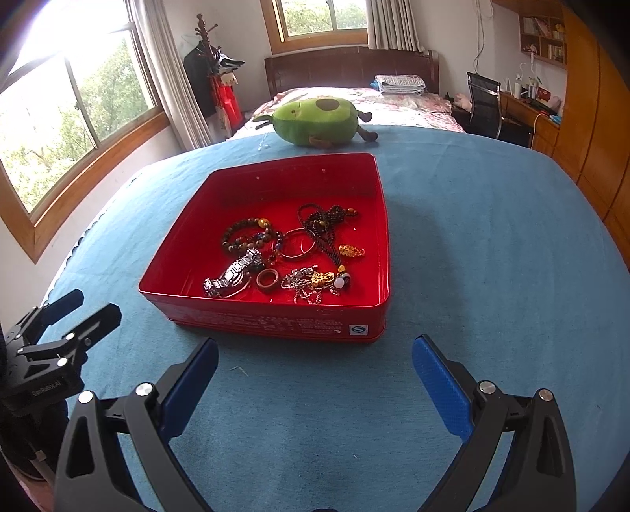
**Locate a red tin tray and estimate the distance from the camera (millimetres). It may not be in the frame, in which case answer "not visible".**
(272,319), 191 mm

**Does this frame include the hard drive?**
No

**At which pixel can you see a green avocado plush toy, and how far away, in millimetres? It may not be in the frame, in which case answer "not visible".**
(316,122), 413 mm

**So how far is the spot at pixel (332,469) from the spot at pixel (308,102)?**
574 mm

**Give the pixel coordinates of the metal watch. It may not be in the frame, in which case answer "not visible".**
(232,273)

